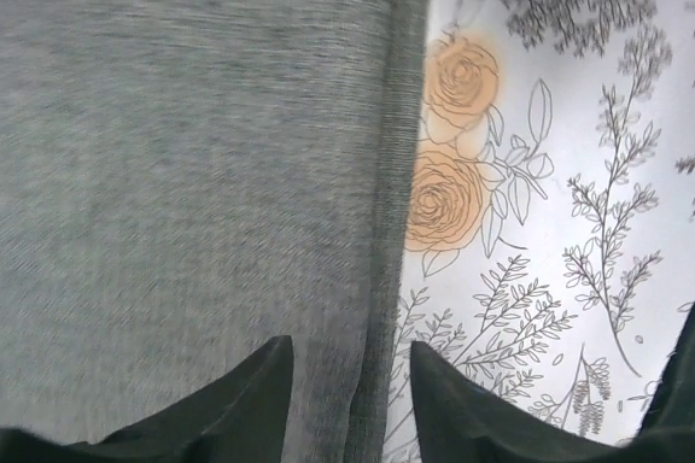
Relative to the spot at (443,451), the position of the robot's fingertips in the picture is higher.
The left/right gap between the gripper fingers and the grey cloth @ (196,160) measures 0.054 m to the left.
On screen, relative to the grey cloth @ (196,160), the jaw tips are lower.
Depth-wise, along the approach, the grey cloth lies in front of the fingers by 0.058 m.
